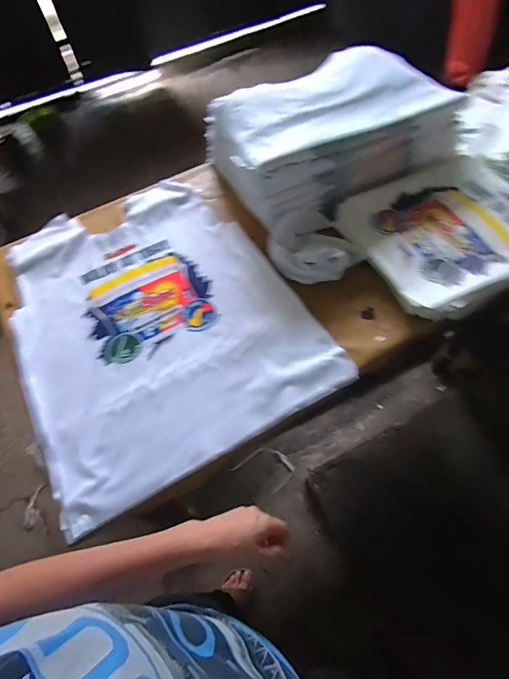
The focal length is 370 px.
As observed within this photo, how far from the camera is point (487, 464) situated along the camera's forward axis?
3.647 ft

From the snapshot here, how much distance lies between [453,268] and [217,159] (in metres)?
0.697

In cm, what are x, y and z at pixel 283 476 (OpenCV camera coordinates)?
(10.2, 48.4, 131.3)

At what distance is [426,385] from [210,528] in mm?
1236

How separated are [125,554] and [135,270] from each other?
24.66 inches

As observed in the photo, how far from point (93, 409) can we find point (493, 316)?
1.350 m

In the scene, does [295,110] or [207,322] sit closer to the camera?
[207,322]

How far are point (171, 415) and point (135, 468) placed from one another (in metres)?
0.107

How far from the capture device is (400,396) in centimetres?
143.0

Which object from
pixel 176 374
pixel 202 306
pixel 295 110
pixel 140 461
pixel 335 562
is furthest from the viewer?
pixel 335 562

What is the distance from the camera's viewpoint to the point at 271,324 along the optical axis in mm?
772

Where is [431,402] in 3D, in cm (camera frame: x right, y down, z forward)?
(65.4, 23.4, 137.1)

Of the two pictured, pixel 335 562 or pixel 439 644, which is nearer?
pixel 439 644

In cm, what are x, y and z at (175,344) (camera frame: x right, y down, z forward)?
(-15.9, 1.0, 75.8)

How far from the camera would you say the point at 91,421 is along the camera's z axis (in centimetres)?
68.3

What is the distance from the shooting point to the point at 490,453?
1133mm

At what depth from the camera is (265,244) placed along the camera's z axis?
0.843 metres

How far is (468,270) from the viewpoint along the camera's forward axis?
73.7 centimetres

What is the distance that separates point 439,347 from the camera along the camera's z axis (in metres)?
1.372

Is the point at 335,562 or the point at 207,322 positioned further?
the point at 335,562

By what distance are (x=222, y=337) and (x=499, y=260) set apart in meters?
0.580

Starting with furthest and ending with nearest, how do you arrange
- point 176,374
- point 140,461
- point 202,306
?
point 202,306 → point 176,374 → point 140,461

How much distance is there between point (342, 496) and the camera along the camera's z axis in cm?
113.3
